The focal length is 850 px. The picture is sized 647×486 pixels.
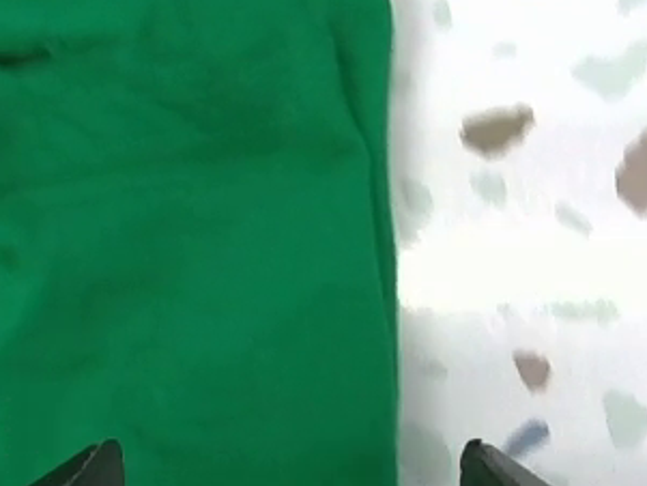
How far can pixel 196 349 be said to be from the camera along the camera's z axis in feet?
0.736

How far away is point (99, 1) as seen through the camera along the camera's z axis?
23.1cm

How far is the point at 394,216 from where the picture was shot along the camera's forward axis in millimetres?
236

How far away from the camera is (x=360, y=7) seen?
0.226m

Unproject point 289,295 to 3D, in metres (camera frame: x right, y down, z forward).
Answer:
(-0.009, 0.014, 0.222)

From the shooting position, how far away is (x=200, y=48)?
22.7cm

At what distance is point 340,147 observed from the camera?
0.222m

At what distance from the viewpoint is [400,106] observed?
0.240 meters

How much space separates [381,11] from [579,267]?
85mm

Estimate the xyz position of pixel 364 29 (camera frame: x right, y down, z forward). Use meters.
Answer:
(0.010, -0.054, 0.225)

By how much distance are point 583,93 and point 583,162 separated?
18mm

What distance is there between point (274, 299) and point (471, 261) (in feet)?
0.180

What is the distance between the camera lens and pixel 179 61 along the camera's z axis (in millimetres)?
227

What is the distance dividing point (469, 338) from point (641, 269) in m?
0.049

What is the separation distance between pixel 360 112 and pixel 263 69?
0.027 metres

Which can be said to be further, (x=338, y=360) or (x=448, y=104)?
(x=448, y=104)

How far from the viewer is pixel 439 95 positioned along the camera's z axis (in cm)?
23.9

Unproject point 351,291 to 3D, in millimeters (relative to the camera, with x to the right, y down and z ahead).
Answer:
(7, 13, 219)

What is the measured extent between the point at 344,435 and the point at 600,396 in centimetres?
7.0
